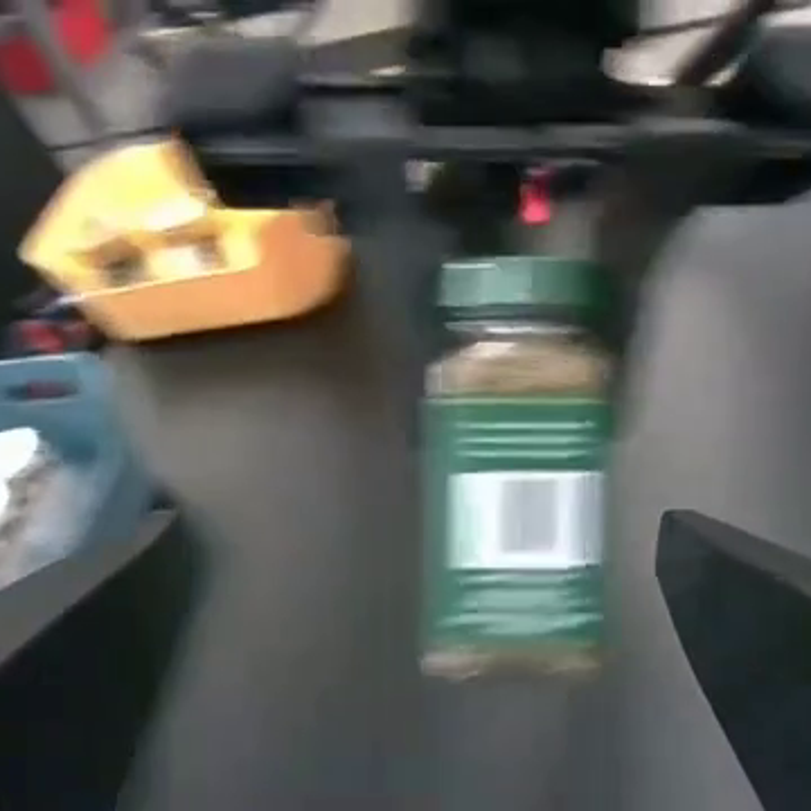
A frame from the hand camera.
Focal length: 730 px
If your eyes travel up the frame, which of the green lid or the green-lidded spice jar is the final one they meet?
the green lid

Ranked by vertical place in the image, with rank 1 nearest the top edge, which of the green-lidded spice jar or the green lid has the higher-numbered rank?
the green-lidded spice jar

